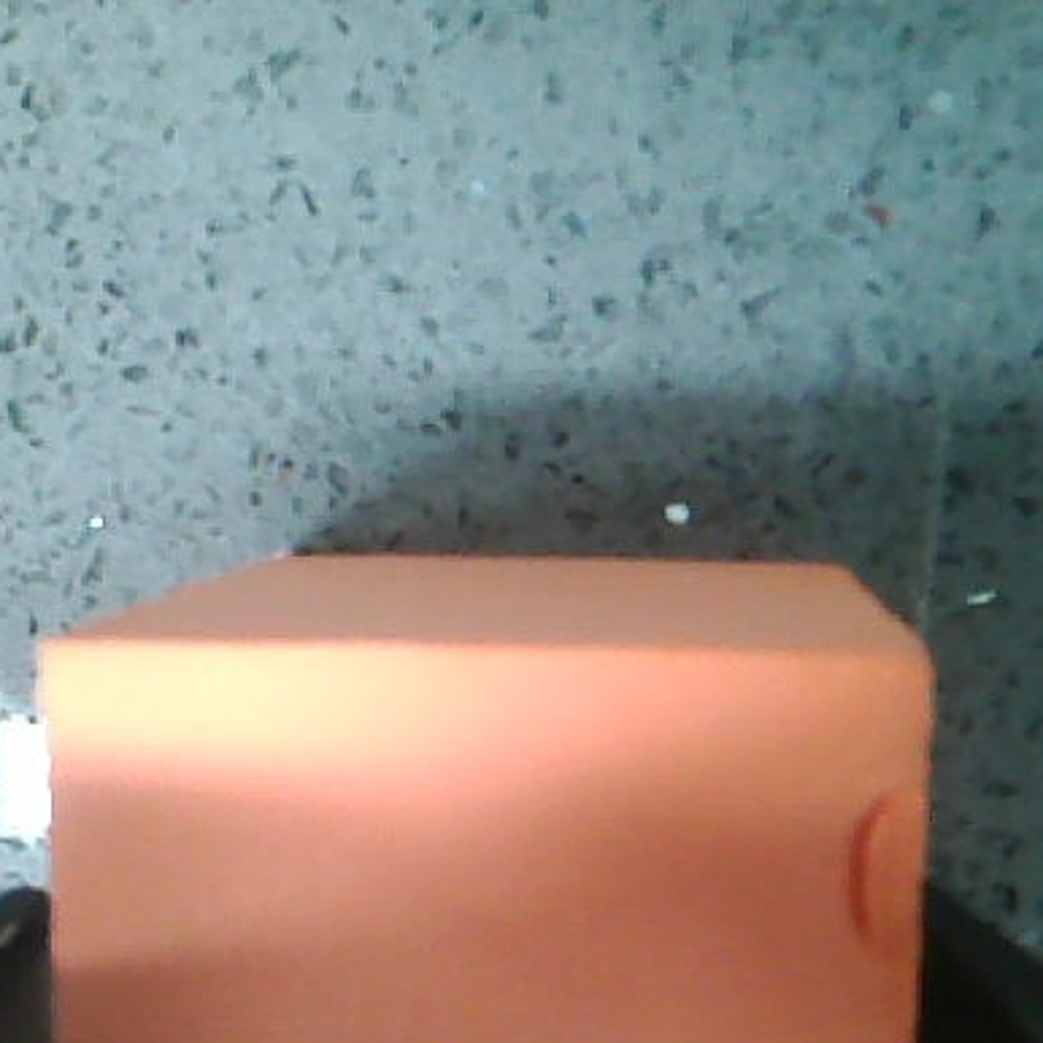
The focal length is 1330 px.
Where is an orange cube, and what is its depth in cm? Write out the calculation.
Location: (490, 879)
Opposite edges: (55, 926), (917, 926)
Size in the image = 917 - 55 = 862 px
True size: about 5.8 cm
Depth = focal length * true size / size in the image = 1330 * 5.8 / 862 = 8.9 cm
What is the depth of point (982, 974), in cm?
9.4
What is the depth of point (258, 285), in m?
0.148
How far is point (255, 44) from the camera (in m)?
0.145
